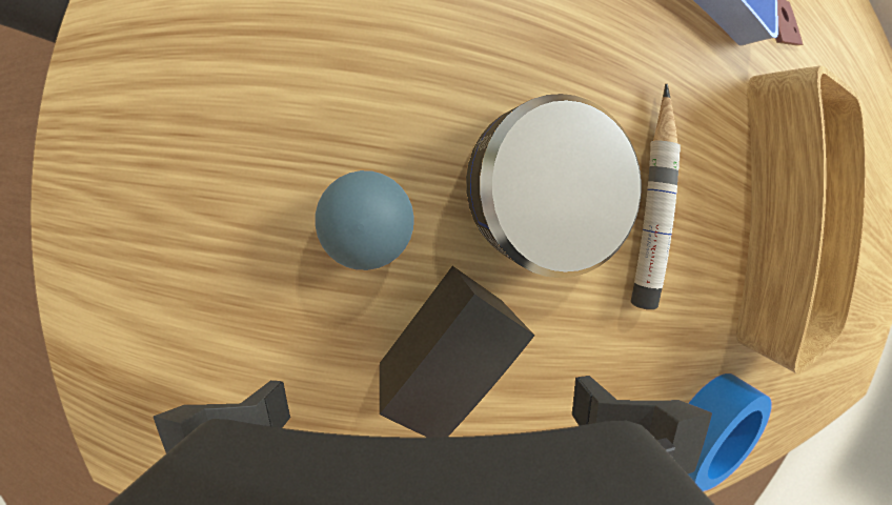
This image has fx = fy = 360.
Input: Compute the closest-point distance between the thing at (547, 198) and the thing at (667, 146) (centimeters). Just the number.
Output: 2.6
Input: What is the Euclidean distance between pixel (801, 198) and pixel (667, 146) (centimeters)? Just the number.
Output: 13.1
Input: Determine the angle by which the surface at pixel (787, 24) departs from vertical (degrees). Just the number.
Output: 86
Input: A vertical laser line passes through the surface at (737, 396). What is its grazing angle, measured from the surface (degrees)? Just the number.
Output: 0
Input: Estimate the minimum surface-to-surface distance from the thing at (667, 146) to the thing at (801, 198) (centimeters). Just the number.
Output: 10.9
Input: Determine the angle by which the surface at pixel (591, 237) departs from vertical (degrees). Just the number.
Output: 90
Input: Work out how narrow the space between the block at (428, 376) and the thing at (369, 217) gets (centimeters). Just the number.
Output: 2.9
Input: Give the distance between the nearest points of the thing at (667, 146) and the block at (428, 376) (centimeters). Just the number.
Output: 8.5
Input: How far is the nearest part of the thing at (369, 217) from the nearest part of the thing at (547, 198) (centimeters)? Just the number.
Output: 2.8
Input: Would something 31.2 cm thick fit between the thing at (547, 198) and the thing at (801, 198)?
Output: No
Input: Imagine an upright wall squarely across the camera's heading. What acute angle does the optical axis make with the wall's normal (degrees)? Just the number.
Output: 75
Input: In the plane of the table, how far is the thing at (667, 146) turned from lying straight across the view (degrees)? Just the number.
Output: 86
